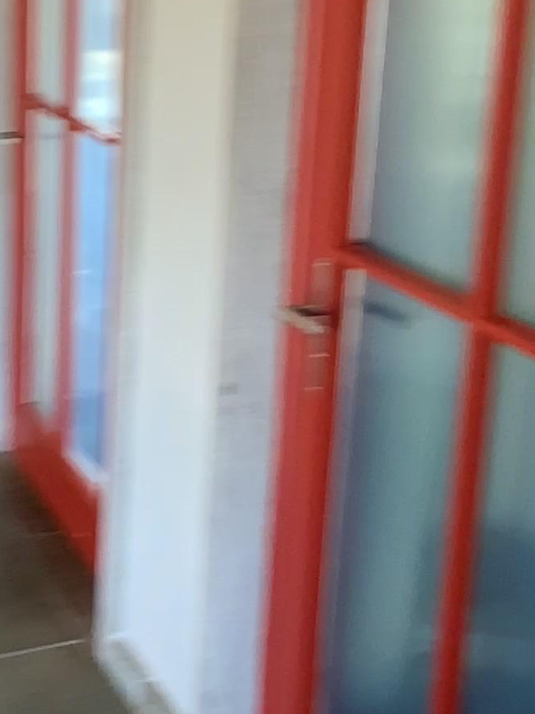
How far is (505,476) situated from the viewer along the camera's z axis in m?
1.72

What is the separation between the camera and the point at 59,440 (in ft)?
11.9

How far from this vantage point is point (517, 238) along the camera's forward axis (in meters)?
1.59

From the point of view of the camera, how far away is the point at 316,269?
6.77ft

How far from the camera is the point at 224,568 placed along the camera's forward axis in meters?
2.37

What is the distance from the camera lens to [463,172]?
2122mm

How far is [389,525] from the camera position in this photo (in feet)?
8.01

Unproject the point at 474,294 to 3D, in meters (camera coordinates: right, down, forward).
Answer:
(0.27, -0.08, 1.65)

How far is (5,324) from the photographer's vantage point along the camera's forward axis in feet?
12.3

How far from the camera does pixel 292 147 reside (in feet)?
6.77
